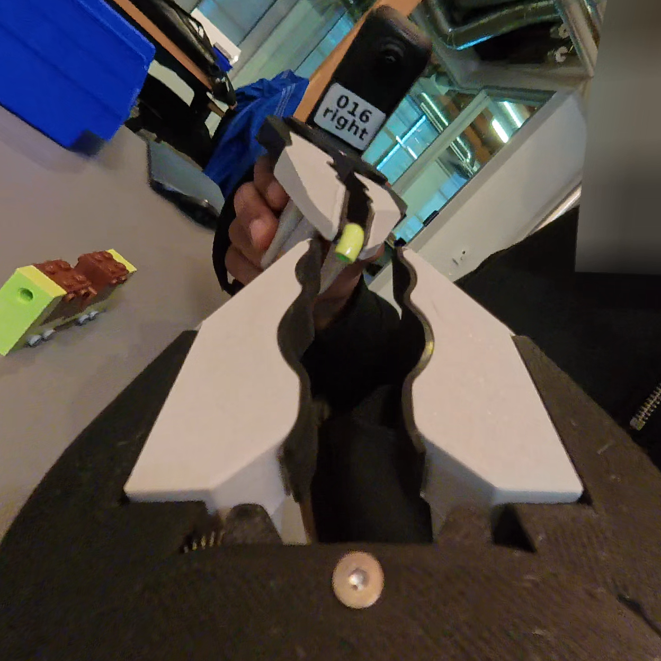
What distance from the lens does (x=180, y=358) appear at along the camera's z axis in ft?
0.298

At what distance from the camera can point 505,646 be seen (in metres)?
0.047

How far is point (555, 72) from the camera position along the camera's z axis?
115.16 inches

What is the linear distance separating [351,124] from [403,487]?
223 millimetres

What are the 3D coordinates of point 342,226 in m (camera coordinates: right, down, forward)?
(0.005, -0.039, 0.153)

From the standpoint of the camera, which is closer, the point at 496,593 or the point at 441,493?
the point at 496,593

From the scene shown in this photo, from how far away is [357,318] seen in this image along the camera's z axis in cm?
34.0

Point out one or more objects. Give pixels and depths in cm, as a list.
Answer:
- lime-and-brown block assembly (49, 298): 16.9 cm

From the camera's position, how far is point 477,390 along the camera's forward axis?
0.080 m

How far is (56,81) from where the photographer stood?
329 millimetres

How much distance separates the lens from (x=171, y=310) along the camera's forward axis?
0.960 ft

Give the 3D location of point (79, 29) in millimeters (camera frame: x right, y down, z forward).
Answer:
(-183, -223, 309)

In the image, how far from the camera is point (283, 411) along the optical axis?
0.257 feet

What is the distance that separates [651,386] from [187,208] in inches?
17.22

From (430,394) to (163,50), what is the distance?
172.0cm

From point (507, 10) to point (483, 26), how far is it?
265 millimetres
